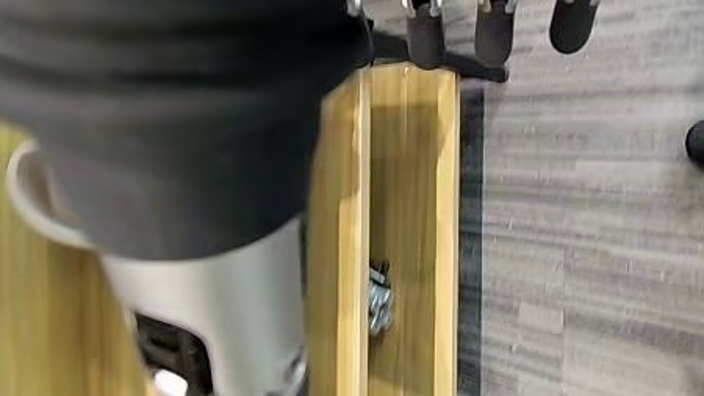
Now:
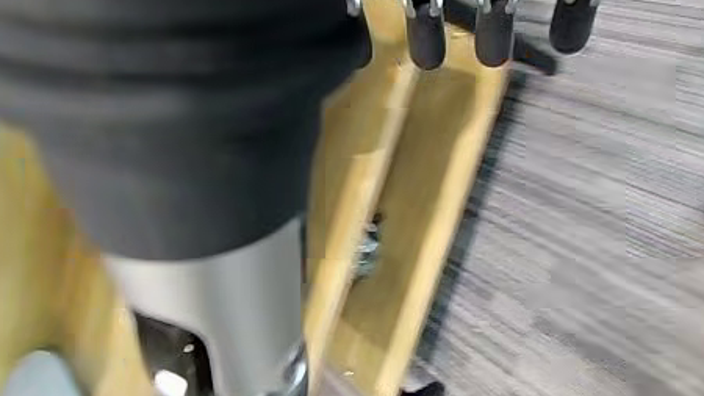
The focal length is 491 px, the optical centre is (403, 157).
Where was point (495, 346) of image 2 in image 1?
[536, 357]
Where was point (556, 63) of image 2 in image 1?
[502, 70]
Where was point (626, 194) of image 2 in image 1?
[606, 168]
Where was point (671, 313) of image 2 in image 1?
[688, 266]
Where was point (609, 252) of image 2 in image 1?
[610, 227]
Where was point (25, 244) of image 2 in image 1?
[42, 387]
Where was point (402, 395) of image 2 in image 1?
out of view
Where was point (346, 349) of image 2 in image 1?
out of view
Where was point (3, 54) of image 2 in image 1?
on the gripper
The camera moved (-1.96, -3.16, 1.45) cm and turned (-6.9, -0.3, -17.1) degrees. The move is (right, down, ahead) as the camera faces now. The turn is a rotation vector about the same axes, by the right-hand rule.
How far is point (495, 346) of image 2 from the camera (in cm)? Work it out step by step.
Same point in image 1: (536, 357)
Lens distortion: small
Corrected for the turn = (536, 357) rotated by (6.9, 0.3, 17.1) degrees = (479, 321)
Disparity in y = 321 - 346 = -25 px
Pixels from centre = 321 - 157 = 164 px
Depth = (focal length * move down - pixels from centre * move ahead) / disparity = (491 * (-3.16) - 164 * 1.45) / (-25) = (-1551.56 - 237.8) / (-25) = -1789.36 / (-25) = 71.6 cm
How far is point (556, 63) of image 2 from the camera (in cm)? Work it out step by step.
Same point in image 1: (502, 70)
Lens distortion: small
Corrected for the turn = (502, 70) rotated by (6.9, 0.3, 17.1) degrees = (538, 43)
Disparity in y = 43 - 63 = -20 px
Pixels from centre = 43 - 157 = -114 px
Depth = (focal length * move down - pixels from centre * move ahead) / disparity = (491 * (-3.16) - (-114) * 1.45) / (-20) = (-1551.56 - (-165.3)) / (-20) = -1386.26 / (-20) = 69.3 cm
